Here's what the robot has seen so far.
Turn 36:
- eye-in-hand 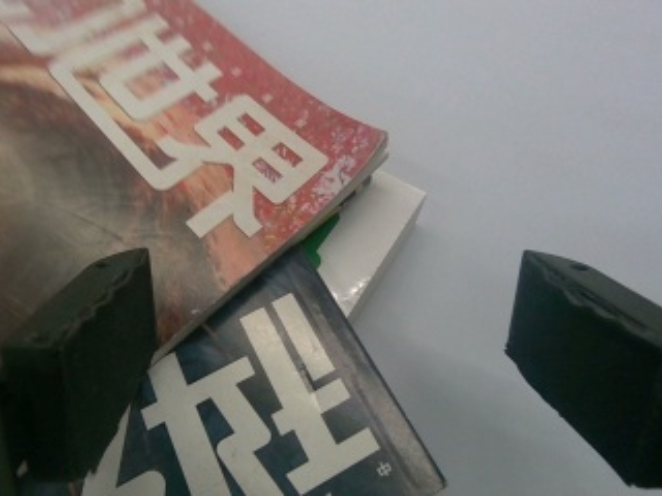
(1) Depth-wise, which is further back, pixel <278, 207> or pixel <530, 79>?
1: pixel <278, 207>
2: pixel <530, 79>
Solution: 2
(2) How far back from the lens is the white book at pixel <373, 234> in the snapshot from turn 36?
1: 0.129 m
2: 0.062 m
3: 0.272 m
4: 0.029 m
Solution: 1
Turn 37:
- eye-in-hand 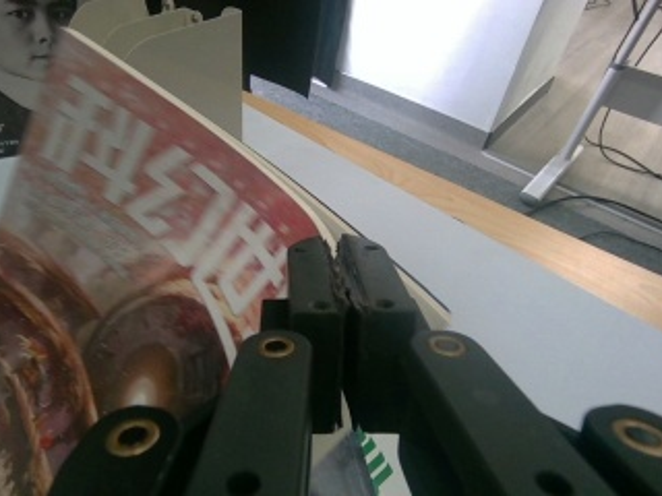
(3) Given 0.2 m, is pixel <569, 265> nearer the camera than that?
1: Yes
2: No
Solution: 2
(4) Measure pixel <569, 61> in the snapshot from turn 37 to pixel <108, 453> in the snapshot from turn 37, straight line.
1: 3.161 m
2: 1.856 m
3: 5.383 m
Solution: 1
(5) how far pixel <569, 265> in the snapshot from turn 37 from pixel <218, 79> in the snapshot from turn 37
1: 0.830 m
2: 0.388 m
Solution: 2
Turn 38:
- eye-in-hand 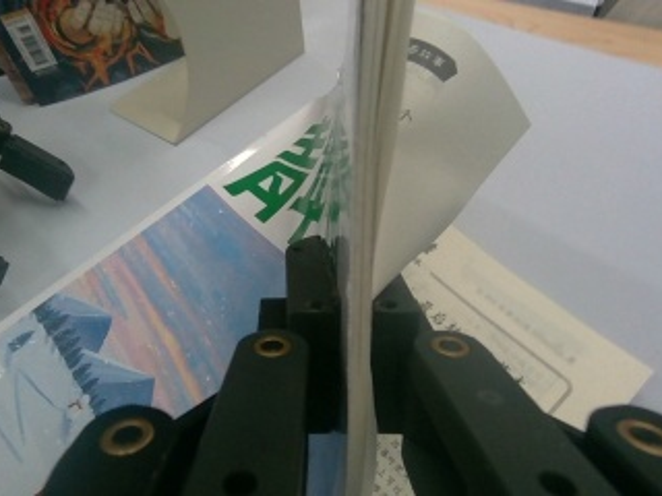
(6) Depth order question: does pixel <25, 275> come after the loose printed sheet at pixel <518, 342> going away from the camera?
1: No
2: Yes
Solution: 2
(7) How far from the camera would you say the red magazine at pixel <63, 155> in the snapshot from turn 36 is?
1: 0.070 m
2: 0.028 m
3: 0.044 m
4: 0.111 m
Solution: 4
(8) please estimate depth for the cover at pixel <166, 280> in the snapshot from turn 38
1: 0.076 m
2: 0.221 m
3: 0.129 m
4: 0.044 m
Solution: 2
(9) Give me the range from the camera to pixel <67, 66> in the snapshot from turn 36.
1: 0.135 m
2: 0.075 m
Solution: 1
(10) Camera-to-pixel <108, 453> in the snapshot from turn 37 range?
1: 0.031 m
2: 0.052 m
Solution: 2
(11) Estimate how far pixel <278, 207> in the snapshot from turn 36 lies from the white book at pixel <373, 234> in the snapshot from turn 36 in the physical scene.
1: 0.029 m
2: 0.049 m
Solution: 1
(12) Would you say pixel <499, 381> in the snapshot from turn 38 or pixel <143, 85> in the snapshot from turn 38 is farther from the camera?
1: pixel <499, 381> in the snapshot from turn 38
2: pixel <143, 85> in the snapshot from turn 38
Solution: 2
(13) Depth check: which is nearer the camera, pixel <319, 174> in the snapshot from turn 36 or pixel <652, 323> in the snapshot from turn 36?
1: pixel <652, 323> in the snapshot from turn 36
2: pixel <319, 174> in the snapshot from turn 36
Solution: 1
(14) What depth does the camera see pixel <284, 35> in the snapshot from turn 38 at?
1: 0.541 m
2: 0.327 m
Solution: 2
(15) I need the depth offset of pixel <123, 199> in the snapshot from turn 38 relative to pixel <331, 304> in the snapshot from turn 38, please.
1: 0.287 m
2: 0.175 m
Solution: 2
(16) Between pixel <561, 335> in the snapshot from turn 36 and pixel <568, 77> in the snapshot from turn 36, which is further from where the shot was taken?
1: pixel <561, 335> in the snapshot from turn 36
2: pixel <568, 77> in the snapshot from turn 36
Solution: 2
